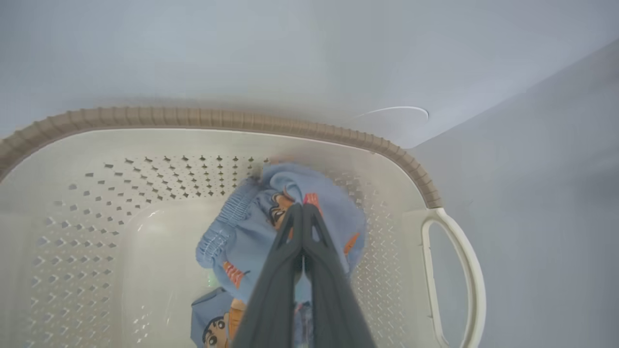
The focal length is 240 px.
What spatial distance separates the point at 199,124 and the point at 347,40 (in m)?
0.096

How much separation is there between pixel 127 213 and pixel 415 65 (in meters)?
0.255

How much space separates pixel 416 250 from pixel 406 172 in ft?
0.210

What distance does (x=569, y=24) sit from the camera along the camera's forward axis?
12.1 cm

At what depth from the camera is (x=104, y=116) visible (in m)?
0.123

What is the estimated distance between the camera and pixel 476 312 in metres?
0.147

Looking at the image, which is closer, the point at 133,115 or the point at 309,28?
the point at 309,28

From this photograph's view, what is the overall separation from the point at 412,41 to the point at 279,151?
10.6 centimetres

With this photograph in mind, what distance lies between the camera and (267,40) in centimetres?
9.8

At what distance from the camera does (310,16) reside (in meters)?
0.090

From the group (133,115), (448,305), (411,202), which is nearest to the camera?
(133,115)

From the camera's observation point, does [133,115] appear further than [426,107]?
No

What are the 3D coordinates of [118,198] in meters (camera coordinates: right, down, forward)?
(-0.151, 0.025, 0.188)

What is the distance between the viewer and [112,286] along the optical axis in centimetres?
21.2

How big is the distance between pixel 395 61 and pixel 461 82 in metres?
0.075

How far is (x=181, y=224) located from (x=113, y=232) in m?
0.057

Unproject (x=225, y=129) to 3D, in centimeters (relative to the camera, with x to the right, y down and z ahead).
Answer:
(-5.0, -2.3, 14.6)

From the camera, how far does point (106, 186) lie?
169mm

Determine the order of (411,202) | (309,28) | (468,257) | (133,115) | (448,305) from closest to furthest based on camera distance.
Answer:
(309,28)
(133,115)
(468,257)
(411,202)
(448,305)

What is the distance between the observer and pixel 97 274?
0.198 m

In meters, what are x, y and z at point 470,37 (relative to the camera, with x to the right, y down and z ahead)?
(0.084, -0.067, 0.120)

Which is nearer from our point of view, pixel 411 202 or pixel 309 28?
pixel 309 28

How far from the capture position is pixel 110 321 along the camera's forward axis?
0.207 metres
